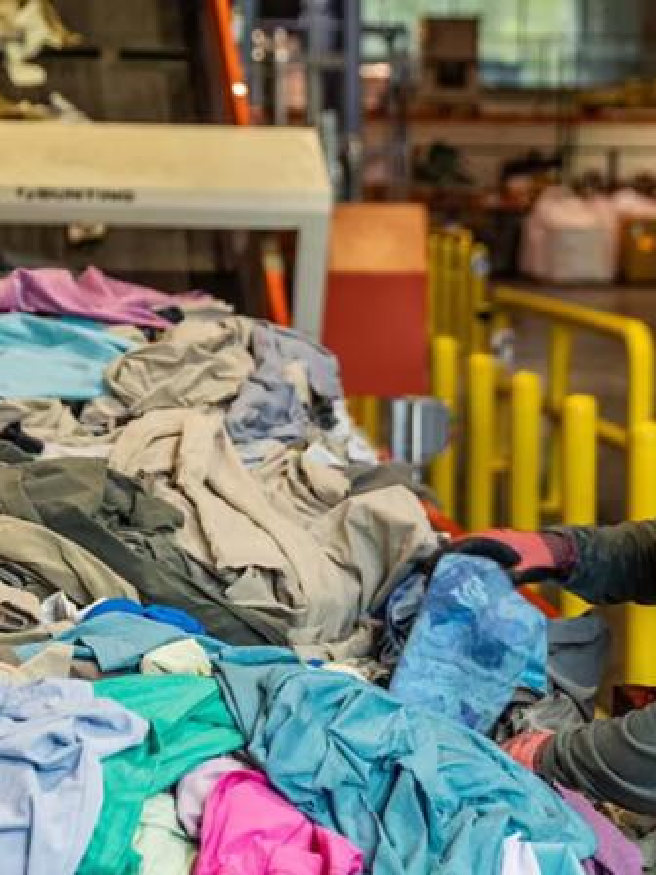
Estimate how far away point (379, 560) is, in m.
4.14
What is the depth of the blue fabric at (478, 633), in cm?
354.5
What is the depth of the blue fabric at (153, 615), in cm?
375.1
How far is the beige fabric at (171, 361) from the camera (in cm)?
532.4
